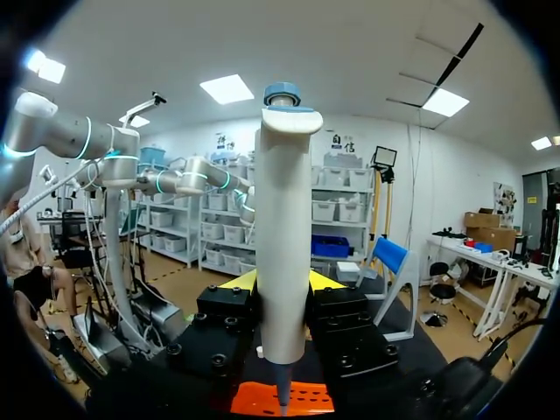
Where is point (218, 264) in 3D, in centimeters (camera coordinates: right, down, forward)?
(-97.2, 89.8, 252.7)

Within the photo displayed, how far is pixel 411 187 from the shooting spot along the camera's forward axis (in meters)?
2.394

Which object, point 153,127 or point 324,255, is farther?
point 153,127

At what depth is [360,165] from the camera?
2.571 metres

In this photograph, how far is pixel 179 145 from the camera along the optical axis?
332.1cm

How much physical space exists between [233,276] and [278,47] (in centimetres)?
292.0

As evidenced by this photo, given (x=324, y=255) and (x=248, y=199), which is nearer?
(x=248, y=199)

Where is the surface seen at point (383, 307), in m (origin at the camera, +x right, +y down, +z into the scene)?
(0.250, 0.258, 0.359)

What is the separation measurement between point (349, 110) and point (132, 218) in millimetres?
3158

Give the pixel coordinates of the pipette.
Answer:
(283, 236)

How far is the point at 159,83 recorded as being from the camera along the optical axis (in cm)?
170.7

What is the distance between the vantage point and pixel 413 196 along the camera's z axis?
92.99 inches

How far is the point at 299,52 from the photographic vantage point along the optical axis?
138.7 centimetres

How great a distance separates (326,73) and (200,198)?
2.399 m

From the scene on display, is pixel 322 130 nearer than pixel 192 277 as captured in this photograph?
No

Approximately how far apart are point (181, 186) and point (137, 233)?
119.3 cm

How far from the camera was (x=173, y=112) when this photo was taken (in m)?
2.655

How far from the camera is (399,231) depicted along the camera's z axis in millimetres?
2417
